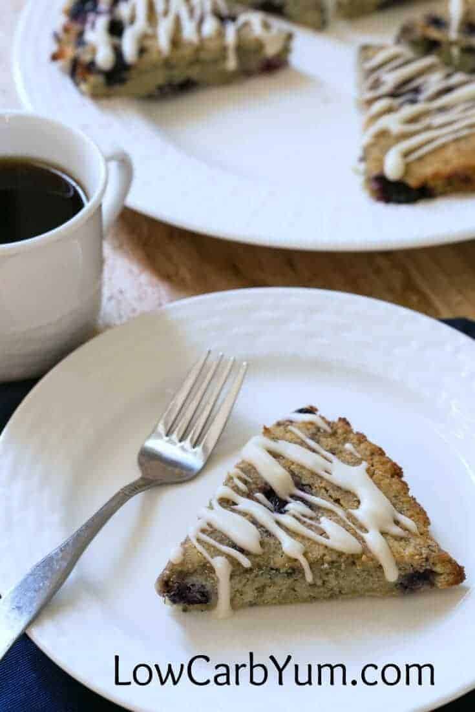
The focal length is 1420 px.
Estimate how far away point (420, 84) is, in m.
0.72
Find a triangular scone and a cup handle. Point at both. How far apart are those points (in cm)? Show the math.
Triangular scone: at (307, 526), depth: about 50.5 cm
Cup handle: at (116, 186), depth: about 60.3 cm
Difference in the image plane: about 15.3 cm
Depth difference = 60.3 - 50.5 = 9.8 cm
Distance = sqrt(difference in the image plane^2 + depth difference^2) = sqrt(15.3^2 + 9.8^2) = 18.2 cm
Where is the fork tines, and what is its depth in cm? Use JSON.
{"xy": [203, 402], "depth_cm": 55.5}
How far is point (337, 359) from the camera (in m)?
0.57
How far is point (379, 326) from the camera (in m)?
0.58
